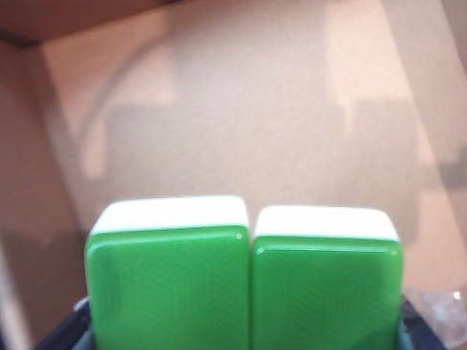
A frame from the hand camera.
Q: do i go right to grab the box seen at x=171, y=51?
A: no
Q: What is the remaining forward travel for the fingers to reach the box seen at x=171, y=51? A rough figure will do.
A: 12 centimetres
